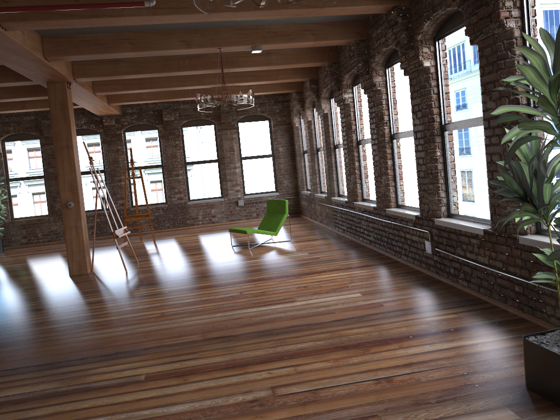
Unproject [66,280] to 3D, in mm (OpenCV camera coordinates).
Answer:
(-3302, 1080, 7551)

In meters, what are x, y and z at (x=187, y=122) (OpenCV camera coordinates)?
(-2.46, -2.31, 12.77)

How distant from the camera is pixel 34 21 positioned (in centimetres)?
477

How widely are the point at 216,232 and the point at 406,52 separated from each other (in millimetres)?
6997

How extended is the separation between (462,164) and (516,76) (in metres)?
2.59

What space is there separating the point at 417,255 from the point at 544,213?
320 cm

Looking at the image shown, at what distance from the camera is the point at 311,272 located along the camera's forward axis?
6.49m

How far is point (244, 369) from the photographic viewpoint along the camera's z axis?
362cm

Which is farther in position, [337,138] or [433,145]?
[337,138]

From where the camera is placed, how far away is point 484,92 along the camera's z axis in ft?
14.0

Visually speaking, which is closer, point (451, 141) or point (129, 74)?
point (451, 141)

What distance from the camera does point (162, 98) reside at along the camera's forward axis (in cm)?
1064

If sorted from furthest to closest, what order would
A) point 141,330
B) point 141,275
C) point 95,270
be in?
1. point 95,270
2. point 141,275
3. point 141,330

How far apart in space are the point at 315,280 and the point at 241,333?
1817 mm

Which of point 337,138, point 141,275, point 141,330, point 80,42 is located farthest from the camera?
point 337,138

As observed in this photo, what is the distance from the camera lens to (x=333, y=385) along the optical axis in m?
3.24

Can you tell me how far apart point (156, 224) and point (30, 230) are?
3082 millimetres

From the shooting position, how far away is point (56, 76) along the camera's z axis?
7.17 meters

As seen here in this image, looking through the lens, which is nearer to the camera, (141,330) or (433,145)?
(141,330)

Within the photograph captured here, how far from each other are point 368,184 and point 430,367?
4936mm

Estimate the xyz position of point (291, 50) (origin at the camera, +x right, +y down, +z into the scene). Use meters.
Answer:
(0.19, -2.71, 8.10)

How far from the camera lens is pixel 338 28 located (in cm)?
673

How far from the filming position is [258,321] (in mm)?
4693
